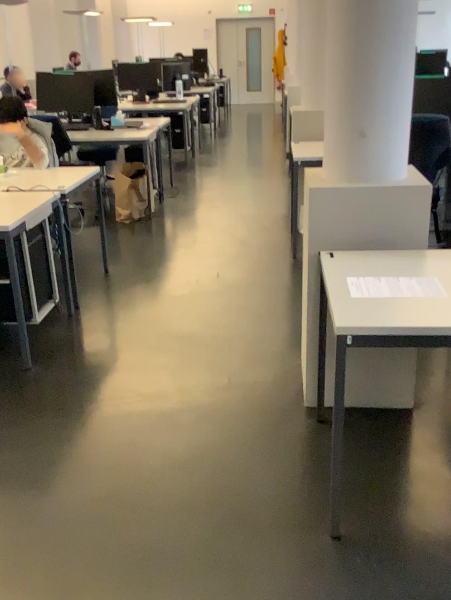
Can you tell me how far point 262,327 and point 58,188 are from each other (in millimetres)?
1471

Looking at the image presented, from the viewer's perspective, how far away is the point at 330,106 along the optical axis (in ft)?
9.30

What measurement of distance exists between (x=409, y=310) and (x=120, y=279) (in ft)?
10.2

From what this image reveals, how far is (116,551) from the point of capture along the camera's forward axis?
224cm

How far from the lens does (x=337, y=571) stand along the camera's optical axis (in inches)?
83.5

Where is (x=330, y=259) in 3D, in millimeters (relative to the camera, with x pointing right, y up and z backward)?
(388, 149, -2660)

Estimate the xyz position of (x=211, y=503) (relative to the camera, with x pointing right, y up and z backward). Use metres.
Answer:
(-0.05, -0.71, -2.48)

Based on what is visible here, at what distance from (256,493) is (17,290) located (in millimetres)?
1780

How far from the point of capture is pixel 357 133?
2843 mm

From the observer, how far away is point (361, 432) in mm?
2916

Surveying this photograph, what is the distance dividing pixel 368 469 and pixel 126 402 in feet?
3.78

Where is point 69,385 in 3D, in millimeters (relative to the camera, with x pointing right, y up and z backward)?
(-747, -407, -3418)

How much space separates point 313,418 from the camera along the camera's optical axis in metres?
2.96

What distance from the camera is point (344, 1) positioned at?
8.85 ft

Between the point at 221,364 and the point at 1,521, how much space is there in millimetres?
1466

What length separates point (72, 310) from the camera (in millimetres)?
4230

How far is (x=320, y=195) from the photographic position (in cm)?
285
